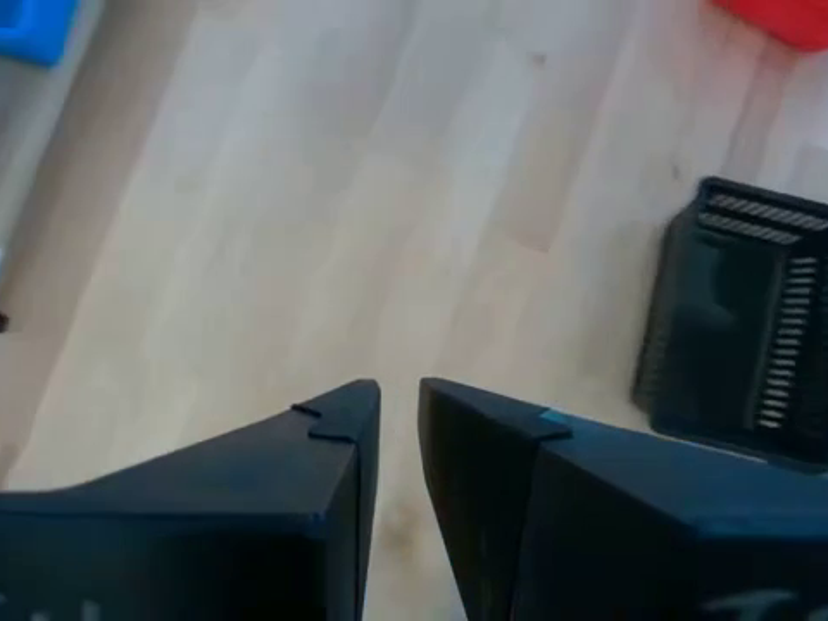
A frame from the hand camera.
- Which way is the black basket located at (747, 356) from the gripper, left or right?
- right
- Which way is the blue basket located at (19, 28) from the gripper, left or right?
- left
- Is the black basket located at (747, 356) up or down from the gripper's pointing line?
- down
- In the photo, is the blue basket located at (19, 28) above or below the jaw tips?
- above
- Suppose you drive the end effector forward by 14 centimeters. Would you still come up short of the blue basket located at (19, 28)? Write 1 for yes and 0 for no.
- 1
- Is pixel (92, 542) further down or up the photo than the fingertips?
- down
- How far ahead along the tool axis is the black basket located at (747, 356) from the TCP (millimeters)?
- 252 millimeters
